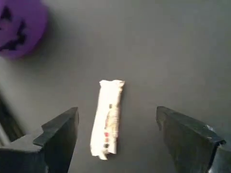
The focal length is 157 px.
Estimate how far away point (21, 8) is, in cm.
18.8
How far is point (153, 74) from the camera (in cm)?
16.2
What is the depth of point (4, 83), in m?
0.23
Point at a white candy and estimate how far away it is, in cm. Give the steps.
Location: (108, 118)
Edges: (102, 159), (111, 81)
Size in pixels = sqrt((111 - 102)^2 + (159 - 81)^2) = 79 px
Physical size ≈ 7.8 cm
Distance from the camera = focal length * physical size / size in pixels = 157 * 7.8 / 79 = 15.5 cm
